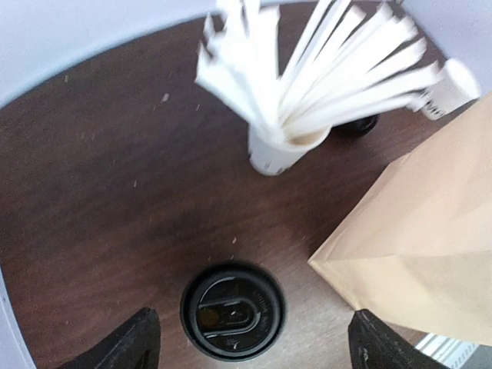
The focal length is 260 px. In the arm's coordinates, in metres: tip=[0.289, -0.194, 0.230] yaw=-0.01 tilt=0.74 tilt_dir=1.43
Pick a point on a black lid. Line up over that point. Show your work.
Black lid: at (233, 304)
Going straight down, the gripper lands at: (238, 297)
Error right in the image: about -0.004 m
Error up in the image: about -0.005 m
Image right, in the arm's axes = (cos(yaw), sin(yaw)) = (cos(-0.01), sin(-0.01)) = (1.000, -0.010)
Image up, in the arm's axes = (-sin(yaw), cos(yaw)) = (0.010, 1.000)
Move = error right * image right + error up * image up = -0.004 * (1.000, -0.010) + (-0.005) * (0.010, 1.000) = (-0.004, -0.005) m
New position = tip + move = (0.289, -0.194) + (-0.004, -0.005) = (0.285, -0.199) m
Length of the move = sqrt((-0.004)^2 + (-0.005)^2) = 0.006 m
Already lined up (within 0.02 m)? 0.006 < 0.02, so yes
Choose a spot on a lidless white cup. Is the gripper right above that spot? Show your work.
Lidless white cup: at (270, 157)
Going straight down, the gripper lands at: (238, 297)
Error right in the image: about 0.035 m
Error up in the image: about 0.142 m
Image right, in the arm's axes = (cos(yaw), sin(yaw)) = (cos(-0.01), sin(-0.01)) = (1.000, -0.010)
Image up, in the arm's axes = (-sin(yaw), cos(yaw)) = (0.010, 1.000)
Move = error right * image right + error up * image up = 0.035 * (1.000, -0.010) + 0.142 * (0.010, 1.000) = (0.036, 0.142) m
New position = tip + move = (0.289, -0.194) + (0.036, 0.142) = (0.325, -0.052) m
Length of the move = sqrt(0.036^2 + 0.142^2) = 0.146 m
Lined up (within 0.02 m)? 0.146 >= 0.02, so no
